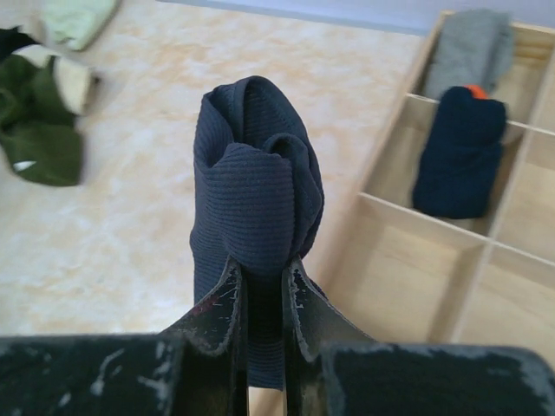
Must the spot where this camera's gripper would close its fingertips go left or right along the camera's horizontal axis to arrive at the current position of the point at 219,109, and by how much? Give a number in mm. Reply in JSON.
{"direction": "left", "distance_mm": 20}

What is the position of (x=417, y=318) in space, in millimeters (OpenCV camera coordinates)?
(119, 94, 317)

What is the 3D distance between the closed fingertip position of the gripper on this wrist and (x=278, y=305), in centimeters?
3.0

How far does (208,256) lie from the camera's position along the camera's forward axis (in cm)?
15.0

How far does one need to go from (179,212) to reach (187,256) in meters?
0.05

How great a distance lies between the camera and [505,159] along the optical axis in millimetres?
319

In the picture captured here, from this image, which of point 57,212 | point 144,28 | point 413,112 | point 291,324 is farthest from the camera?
point 144,28

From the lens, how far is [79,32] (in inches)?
21.32

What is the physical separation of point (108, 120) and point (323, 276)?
0.35m

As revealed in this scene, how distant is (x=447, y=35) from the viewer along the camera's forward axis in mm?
360

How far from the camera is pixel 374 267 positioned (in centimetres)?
34.0

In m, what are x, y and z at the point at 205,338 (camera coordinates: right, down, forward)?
(-0.014, 0.025, 0.072)

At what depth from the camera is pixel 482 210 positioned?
1.024ft

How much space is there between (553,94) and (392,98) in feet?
0.51

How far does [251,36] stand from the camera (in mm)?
491

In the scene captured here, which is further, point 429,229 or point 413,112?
point 413,112

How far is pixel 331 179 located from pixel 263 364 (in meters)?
0.28

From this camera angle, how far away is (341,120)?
0.41 metres

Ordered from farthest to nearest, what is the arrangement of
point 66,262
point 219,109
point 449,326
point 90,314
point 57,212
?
1. point 57,212
2. point 66,262
3. point 90,314
4. point 449,326
5. point 219,109

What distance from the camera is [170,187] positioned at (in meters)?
0.43

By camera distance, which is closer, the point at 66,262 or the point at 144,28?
the point at 66,262

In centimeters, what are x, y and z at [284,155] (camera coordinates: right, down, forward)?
(0.3, -2.0, 14.2)

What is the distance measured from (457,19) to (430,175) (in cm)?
16.8

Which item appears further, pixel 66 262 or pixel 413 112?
pixel 66 262

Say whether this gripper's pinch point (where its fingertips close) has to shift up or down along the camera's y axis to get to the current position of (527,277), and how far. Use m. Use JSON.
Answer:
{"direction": "down", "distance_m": 0.037}

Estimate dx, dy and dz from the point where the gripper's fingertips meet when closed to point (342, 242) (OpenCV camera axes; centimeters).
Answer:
(6.4, 1.1, 20.5)

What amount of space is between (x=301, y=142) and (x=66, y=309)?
0.37 m
